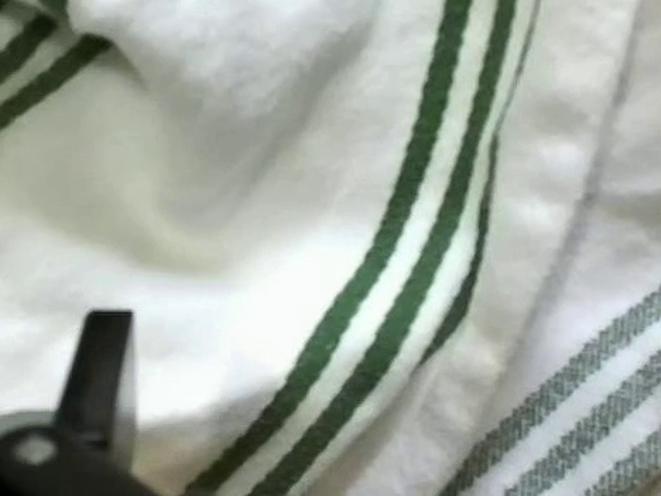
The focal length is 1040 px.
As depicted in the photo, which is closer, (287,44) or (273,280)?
(287,44)

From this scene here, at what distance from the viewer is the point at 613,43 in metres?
0.20

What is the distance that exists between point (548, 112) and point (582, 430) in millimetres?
86

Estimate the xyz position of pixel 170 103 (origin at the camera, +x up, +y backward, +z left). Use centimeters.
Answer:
(2.9, -20.3, 3.2)

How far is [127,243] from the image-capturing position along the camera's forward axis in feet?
0.76

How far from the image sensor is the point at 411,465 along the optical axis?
0.23 meters

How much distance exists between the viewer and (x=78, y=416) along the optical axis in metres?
0.12

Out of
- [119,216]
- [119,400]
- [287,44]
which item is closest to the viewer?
[119,400]

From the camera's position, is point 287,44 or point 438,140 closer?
point 287,44

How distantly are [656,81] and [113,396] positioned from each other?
15.6 cm

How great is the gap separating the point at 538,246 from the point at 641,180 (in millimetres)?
48

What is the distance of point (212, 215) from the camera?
236mm

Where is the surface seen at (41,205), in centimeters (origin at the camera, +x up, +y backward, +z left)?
(0.9, -22.5, 6.4)

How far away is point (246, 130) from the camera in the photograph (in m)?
0.21

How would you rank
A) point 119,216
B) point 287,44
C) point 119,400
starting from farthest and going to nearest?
1. point 119,216
2. point 287,44
3. point 119,400

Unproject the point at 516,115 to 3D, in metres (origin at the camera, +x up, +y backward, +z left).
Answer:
(0.026, -0.208, -0.036)

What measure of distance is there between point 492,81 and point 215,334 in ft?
0.27

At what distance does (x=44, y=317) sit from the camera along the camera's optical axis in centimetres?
22.3

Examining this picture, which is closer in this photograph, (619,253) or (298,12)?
(298,12)

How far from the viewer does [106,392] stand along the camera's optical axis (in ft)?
0.42

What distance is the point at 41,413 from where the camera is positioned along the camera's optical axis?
217 millimetres

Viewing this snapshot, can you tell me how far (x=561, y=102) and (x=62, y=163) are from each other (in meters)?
0.11

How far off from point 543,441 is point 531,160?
0.08 metres
